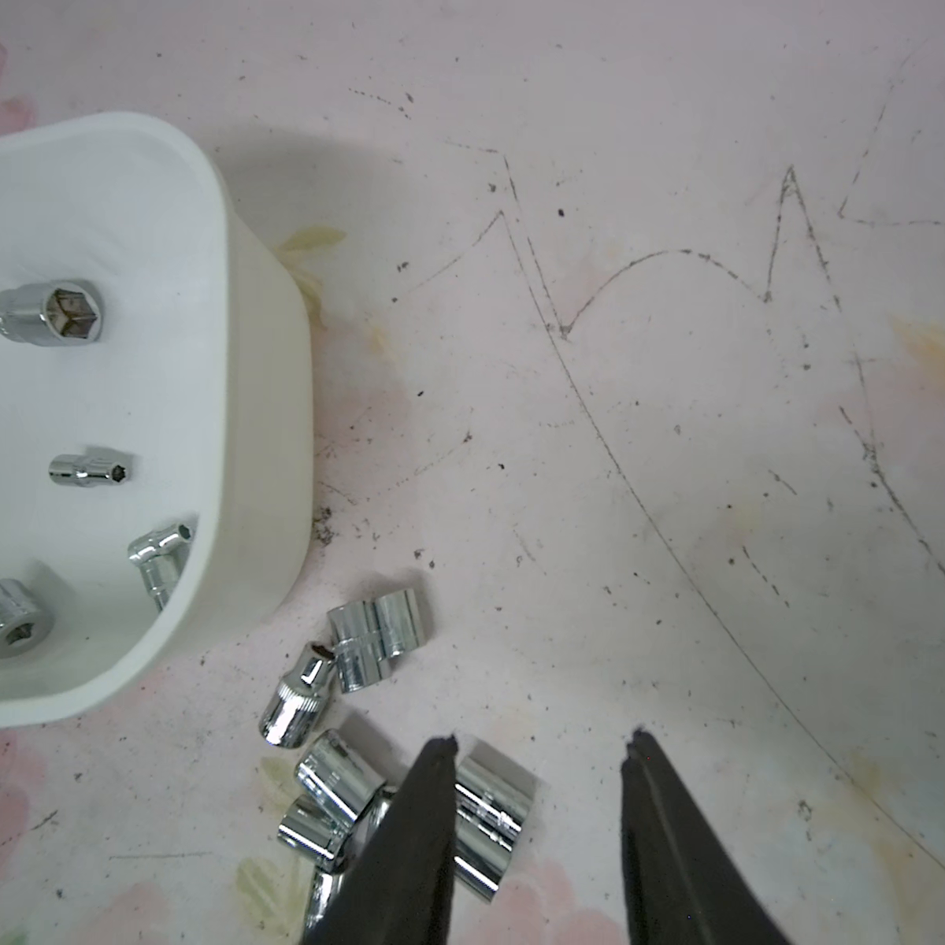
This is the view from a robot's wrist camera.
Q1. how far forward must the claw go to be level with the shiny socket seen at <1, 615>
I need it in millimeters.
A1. 85

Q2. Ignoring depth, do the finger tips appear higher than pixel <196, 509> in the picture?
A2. no

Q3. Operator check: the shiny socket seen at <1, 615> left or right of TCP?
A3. left

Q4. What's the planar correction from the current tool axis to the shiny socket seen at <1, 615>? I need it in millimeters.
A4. left by 195, then down by 44

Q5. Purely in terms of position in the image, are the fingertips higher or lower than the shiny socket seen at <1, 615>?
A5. lower

